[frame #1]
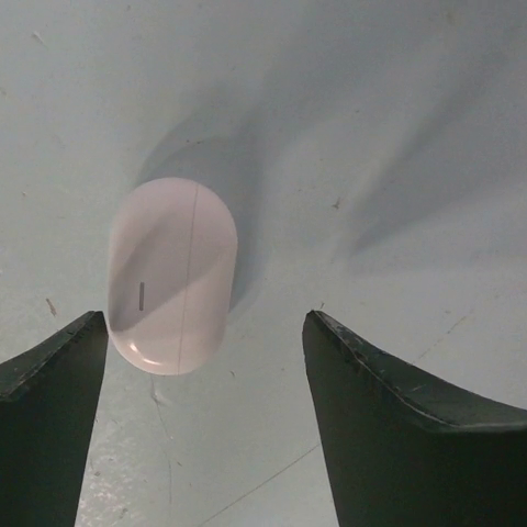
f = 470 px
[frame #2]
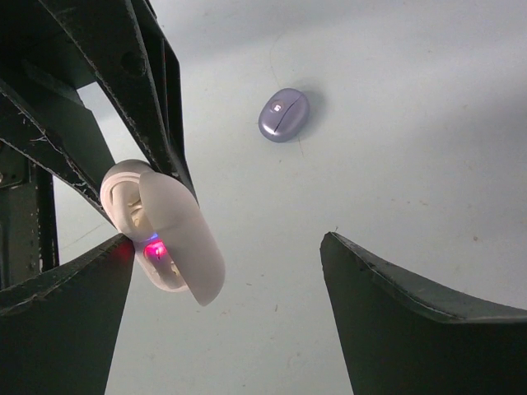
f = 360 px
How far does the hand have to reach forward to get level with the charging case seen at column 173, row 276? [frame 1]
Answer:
0.005m
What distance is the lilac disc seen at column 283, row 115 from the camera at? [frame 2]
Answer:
0.388m
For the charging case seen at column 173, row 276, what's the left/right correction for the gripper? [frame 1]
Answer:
left: 0.009m
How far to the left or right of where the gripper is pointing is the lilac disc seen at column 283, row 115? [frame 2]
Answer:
right: 0.060m
